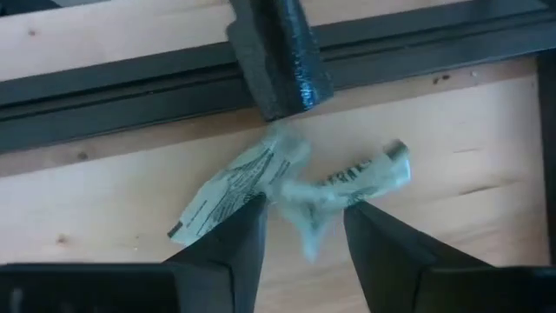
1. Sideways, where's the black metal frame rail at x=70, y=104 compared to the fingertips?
left: 7.7 cm
